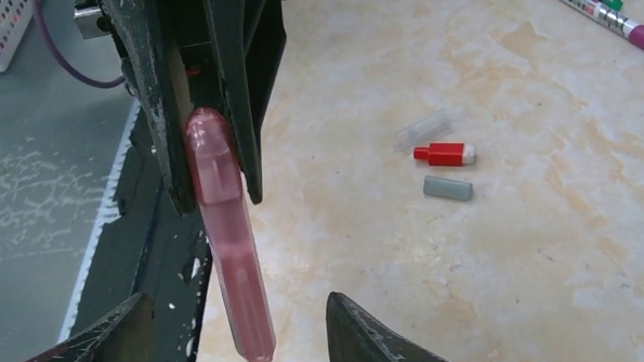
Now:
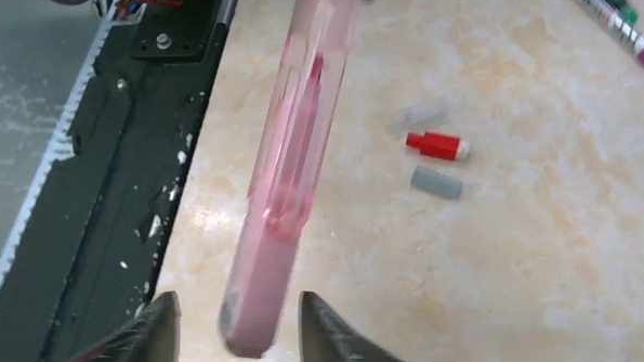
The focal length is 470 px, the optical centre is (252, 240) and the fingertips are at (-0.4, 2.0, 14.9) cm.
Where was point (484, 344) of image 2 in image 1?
[515, 332]
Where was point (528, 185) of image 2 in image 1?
[538, 176]
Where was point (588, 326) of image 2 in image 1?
[620, 301]
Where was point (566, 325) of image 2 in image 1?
[597, 303]
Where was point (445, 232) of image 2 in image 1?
[462, 232]
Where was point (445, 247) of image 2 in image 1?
[464, 246]
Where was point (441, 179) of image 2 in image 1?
[450, 184]
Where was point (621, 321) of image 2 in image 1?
out of view
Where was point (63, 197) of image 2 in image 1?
[114, 255]
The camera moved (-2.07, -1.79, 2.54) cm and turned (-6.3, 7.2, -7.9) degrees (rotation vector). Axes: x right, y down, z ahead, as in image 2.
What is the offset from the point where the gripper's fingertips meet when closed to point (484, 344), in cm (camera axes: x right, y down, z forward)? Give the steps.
In image 1: (515, 332)
Lens distortion: small
Without the rotation = (515, 332) rotated by (6.3, -7.2, 7.9) degrees = (428, 304)
Parallax in x = 428 - 484 = -56 px
Pixels from centre = 428 - 252 = 176 px
Depth = (focal length * move right - pixels from centre * move ahead) / parallax = (470 * (-2.07) - 176 * 2.54) / (-56) = (-972.9 - 447.04) / (-56) = -1419.94 / (-56) = 25.4 cm
Right of the camera = (x - centre x) * depth / focal length = (484 - 252) * 25.4 / 470 = 12.5 cm
Down from the camera = (y - centre y) * depth / focal length = (344 - 240) * 25.4 / 470 = 5.6 cm
From the fingertips = (right, down, depth) - fingertips = (12.5, 5.6, 25.4) - (-0.4, 2.0, 14.9) = (12.9, 3.6, 10.5) cm
Between the fingers? no
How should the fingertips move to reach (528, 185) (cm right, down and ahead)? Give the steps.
In image 1: (538, 176)
Lens distortion: small
Without the rotation = (538, 176) rotated by (6.3, -7.2, 7.9) degrees = (475, 163)
Parallax in x = 475 - 528 = -53 px
Pixels from centre = 475 - 252 = 223 px
Depth = (focal length * move right - pixels from centre * move ahead) / parallax = (470 * (-2.07) - 223 * 2.54) / (-53) = (-972.9 - 566.42) / (-53) = -1539.32 / (-53) = 29.0 cm
Right of the camera: about 17.2 cm
Down from the camera: about -3.4 cm
From the fingertips = (right, down, depth) - fingertips = (17.2, -3.4, 29.0) - (-0.4, 2.0, 14.9) = (17.6, -5.4, 14.1) cm
Between the fingers? no
